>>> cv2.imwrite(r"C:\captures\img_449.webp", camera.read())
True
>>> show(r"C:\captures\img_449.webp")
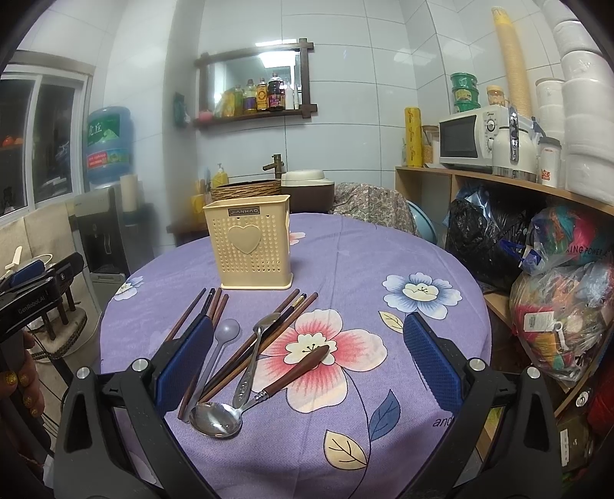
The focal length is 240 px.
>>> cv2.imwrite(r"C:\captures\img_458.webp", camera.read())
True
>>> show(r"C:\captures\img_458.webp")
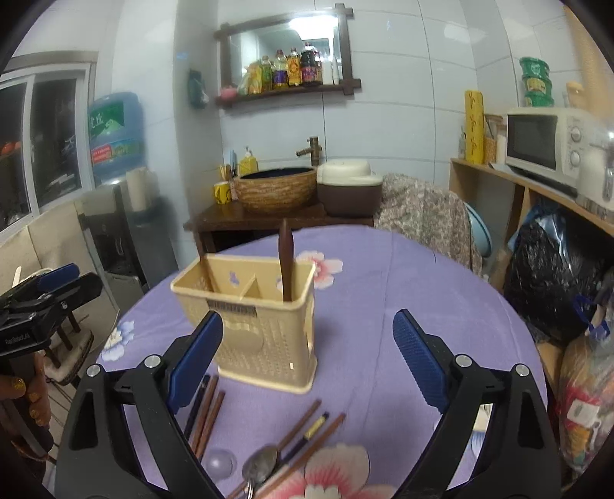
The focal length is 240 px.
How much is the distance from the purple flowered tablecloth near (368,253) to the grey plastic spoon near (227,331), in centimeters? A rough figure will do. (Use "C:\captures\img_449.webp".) approx 36 centimeters
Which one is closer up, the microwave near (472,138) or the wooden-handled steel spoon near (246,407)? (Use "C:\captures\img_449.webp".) The wooden-handled steel spoon, it seems.
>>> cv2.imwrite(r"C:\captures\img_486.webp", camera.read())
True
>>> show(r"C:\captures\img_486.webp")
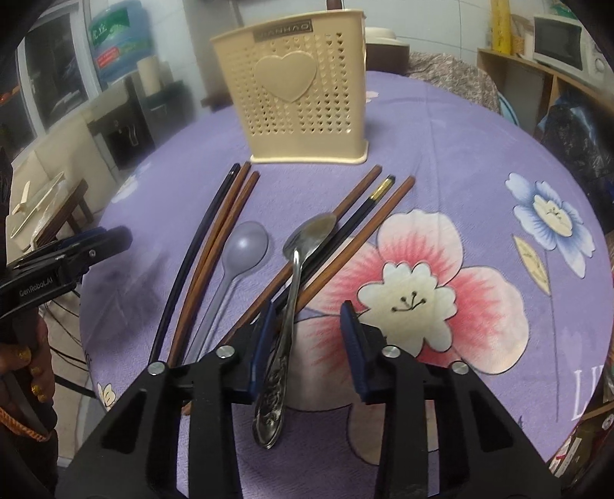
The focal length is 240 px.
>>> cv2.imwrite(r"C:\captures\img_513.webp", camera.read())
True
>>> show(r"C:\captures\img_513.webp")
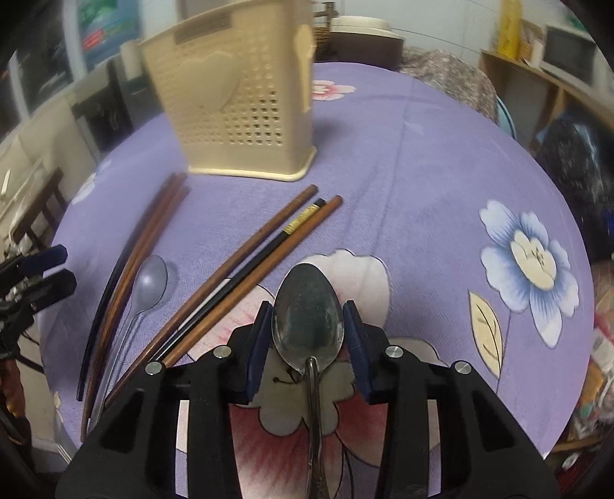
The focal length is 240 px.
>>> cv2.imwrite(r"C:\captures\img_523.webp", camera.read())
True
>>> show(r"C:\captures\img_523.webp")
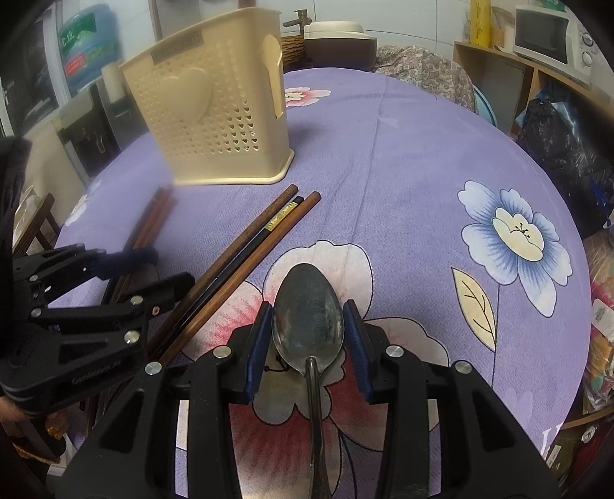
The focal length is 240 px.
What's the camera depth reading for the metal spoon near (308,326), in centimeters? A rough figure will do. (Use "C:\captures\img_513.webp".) About 11 centimeters.
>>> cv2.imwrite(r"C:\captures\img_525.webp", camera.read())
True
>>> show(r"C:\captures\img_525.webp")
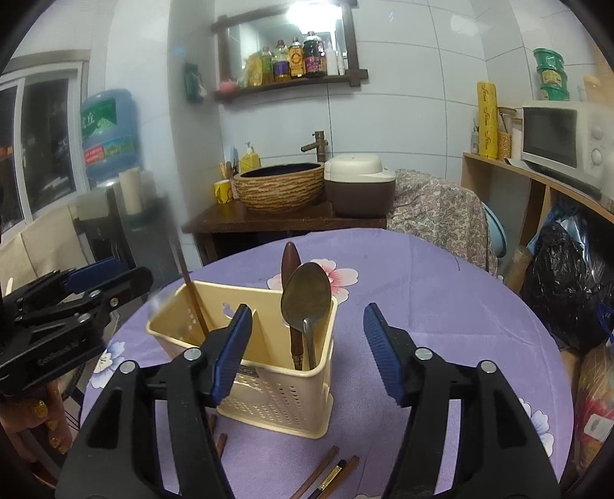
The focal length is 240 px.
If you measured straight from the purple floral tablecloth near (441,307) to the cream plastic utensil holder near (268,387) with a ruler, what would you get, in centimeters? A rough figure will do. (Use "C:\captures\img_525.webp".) Just about 32 centimeters.
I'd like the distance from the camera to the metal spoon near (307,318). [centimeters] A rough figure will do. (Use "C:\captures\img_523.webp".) It's about 11 centimeters away.
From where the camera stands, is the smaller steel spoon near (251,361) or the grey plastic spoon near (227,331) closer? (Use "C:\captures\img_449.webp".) The smaller steel spoon is closer to the camera.
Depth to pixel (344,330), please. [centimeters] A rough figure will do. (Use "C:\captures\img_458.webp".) 35 centimeters, roughly.
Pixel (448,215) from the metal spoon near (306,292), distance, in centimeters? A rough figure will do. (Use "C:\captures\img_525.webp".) roughly 70 centimeters
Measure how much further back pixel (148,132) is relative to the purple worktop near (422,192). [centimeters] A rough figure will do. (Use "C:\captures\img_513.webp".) 14 centimeters, approximately.
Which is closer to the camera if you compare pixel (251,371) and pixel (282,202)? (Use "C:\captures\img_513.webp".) Should be pixel (251,371).
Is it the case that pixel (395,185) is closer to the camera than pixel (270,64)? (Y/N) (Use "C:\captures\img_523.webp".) N.
